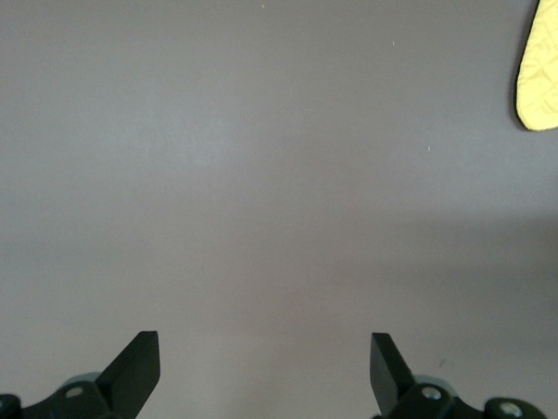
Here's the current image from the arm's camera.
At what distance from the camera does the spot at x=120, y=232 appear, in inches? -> Roughly 25.0 in.
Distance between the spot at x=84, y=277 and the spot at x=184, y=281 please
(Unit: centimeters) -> It comes to 18.3 cm.
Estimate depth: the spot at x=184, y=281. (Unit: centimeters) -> The depth is 63.6 cm.
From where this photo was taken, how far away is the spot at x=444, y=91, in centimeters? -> Close to 58.1 cm.
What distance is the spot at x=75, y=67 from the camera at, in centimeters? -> Close to 61.2 cm.
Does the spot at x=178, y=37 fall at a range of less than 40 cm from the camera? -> nope
